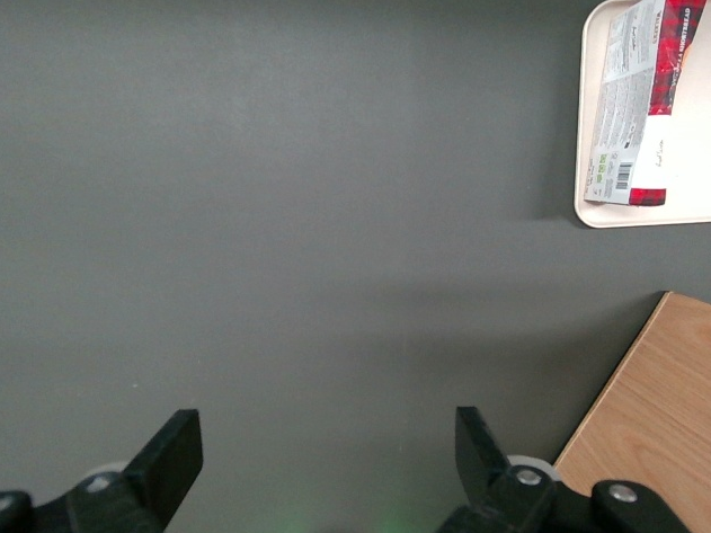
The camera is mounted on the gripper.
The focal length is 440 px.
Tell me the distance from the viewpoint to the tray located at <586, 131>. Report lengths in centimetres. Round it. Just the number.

54

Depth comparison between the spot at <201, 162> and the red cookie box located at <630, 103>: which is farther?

spot at <201, 162>

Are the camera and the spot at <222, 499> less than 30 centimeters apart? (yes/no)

no

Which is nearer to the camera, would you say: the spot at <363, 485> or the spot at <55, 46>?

spot at <55, 46>

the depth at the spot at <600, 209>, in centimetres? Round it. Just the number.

56

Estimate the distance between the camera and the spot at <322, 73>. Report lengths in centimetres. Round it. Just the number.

53

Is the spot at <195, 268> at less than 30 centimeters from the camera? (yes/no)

no

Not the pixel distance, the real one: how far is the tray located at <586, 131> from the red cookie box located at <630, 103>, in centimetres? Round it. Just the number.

7

